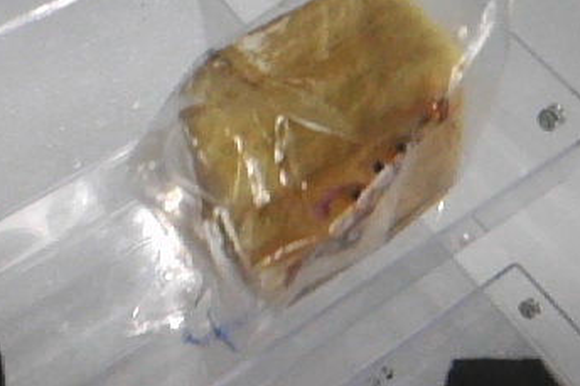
Tell me if the bread near <322, 125> is wider than 7 in. True or false?

False

What's the depth to the bread near <322, 125>? Measure in inches. Just the number.

8.0

